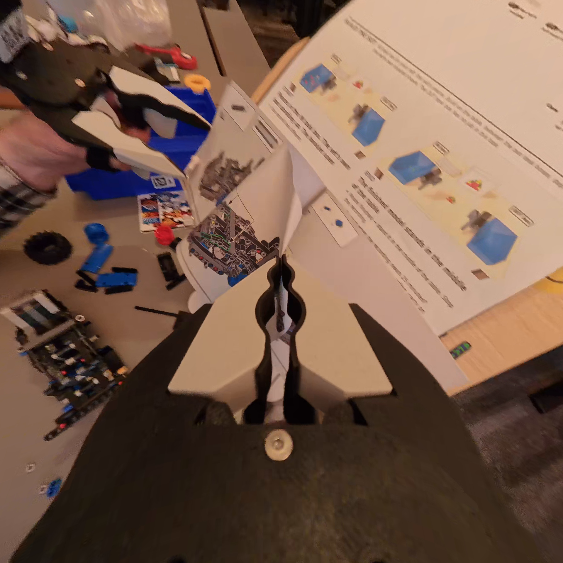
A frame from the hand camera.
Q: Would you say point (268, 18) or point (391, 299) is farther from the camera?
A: point (268, 18)
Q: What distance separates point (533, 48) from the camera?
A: 17.6 cm
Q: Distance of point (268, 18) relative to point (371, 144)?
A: 441.1 cm
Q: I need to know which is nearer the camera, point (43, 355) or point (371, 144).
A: point (371, 144)
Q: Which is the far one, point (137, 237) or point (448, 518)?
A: point (137, 237)
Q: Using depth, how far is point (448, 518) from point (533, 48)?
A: 29.9 cm
